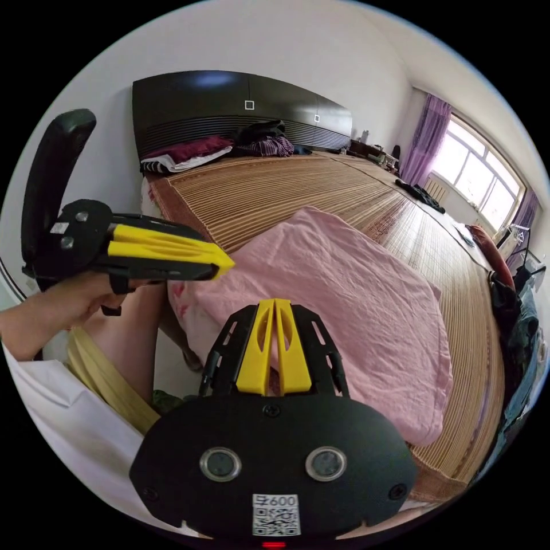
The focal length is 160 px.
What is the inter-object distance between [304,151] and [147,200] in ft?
3.963

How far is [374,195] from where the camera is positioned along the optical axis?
0.699 metres

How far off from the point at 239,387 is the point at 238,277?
228 millimetres

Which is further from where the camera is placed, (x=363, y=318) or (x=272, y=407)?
(x=363, y=318)

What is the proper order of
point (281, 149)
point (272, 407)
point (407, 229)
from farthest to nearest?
point (281, 149) → point (407, 229) → point (272, 407)

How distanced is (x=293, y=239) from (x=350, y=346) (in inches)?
9.15

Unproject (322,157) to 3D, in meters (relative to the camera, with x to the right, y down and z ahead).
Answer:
(0.426, -1.035, 1.085)

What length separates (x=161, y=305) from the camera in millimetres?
374

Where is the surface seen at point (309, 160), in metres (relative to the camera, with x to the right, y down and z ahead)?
(0.255, -0.824, 0.916)

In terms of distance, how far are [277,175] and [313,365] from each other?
0.766 m

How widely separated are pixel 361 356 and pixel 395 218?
673 mm

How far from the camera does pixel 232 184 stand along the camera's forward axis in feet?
1.764

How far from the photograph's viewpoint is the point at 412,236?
0.502 m

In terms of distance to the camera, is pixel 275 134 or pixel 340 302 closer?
pixel 340 302

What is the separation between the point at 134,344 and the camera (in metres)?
0.270

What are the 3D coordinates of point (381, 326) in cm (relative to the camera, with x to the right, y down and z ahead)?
(18.7, 7.8, 23.3)

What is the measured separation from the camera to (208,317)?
0.250 metres

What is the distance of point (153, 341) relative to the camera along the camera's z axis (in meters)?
0.339

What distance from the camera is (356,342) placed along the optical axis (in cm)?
21.9

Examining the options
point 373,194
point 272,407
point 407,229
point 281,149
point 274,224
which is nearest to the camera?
point 272,407

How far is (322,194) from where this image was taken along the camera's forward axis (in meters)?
0.568

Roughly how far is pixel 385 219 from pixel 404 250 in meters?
0.187

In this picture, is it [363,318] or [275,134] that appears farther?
[275,134]
